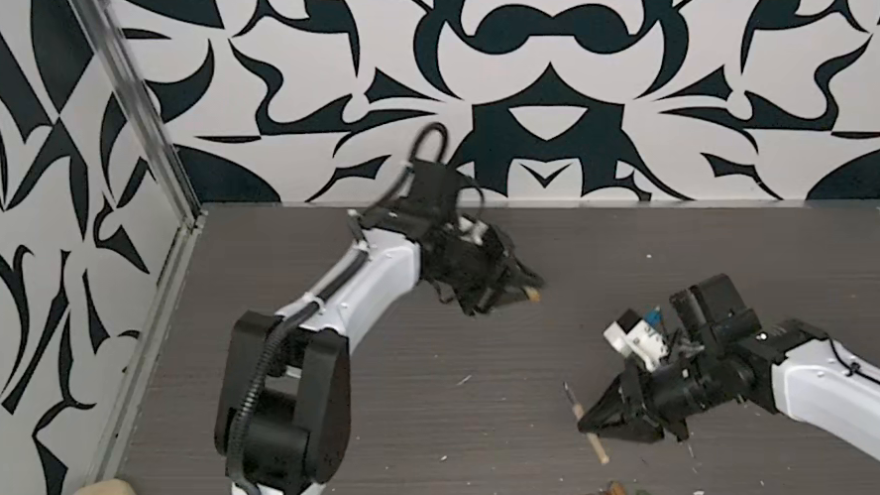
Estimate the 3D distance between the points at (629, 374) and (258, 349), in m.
0.372
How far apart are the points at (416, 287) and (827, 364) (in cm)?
39.1
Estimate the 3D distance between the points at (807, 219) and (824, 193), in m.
0.050
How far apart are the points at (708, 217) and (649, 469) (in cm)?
47.8
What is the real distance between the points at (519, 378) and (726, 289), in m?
0.376
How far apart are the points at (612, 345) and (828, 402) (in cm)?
28.6
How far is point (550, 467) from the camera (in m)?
0.943
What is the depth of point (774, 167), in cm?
122.5
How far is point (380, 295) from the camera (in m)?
0.688
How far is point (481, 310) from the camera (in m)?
0.903
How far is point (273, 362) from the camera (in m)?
0.630
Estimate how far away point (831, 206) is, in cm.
124.5
